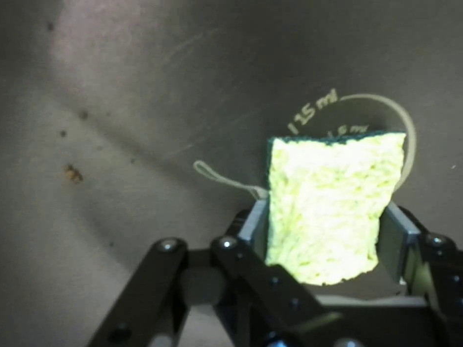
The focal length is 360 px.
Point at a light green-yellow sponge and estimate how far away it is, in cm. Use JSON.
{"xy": [334, 177], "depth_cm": 13.7}
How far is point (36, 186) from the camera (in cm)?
15.0
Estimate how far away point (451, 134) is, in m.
0.151
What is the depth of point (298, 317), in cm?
8.4
